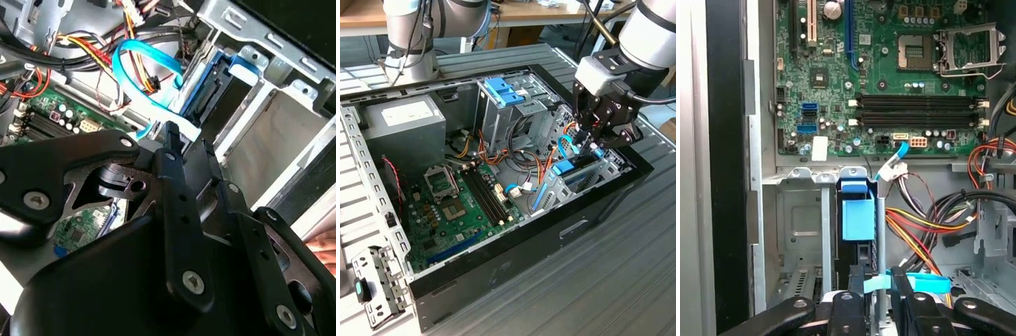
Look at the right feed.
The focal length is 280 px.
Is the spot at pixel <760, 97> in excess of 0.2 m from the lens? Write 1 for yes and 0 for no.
1

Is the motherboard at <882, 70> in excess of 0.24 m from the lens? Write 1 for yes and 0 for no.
1

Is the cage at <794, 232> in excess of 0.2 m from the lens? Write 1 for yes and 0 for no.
1

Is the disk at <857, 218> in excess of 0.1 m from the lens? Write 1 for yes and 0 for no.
1

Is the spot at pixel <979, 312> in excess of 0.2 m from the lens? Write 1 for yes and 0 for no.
0

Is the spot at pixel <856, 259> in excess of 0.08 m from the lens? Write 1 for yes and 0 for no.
1

